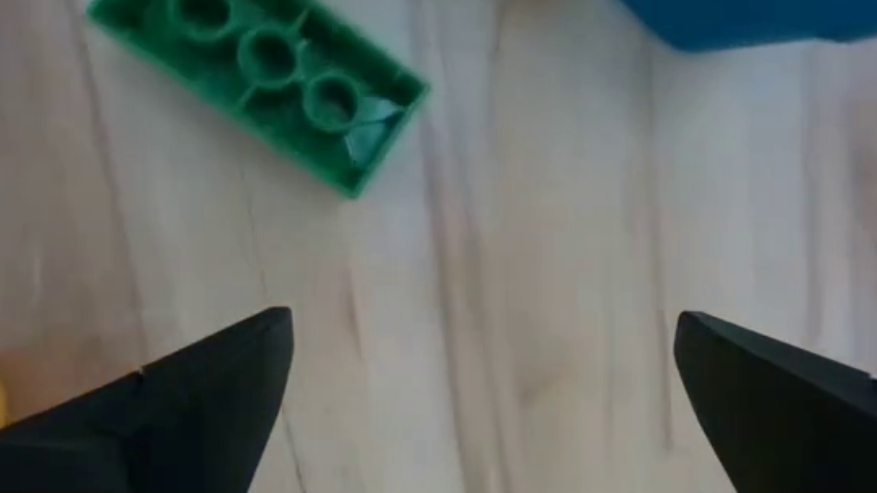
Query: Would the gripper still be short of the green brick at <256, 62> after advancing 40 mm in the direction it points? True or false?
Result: false
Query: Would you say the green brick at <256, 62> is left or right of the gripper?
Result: left
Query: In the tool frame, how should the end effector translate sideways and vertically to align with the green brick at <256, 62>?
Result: 50 mm to the left / 52 mm up
